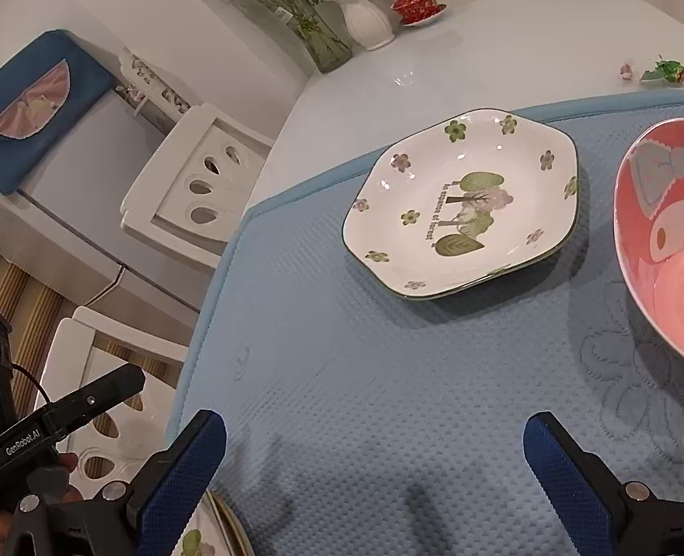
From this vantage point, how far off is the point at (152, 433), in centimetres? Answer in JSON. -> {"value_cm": 42.4}
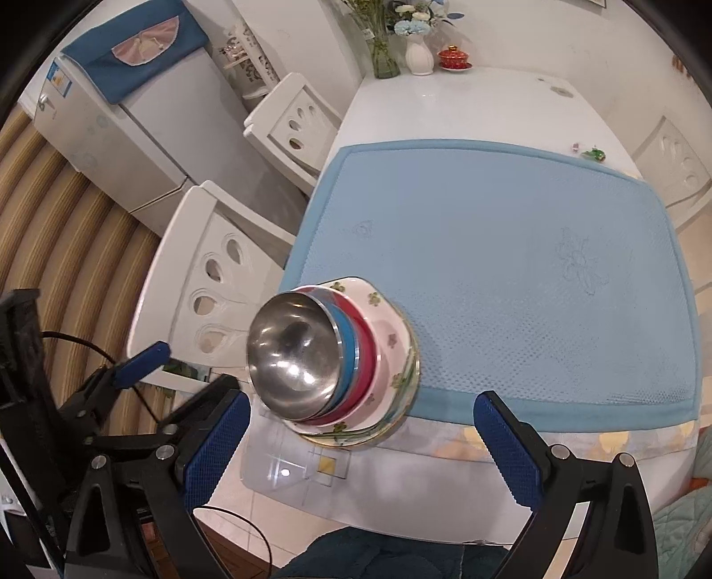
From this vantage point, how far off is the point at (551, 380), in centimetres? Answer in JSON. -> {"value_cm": 26.8}
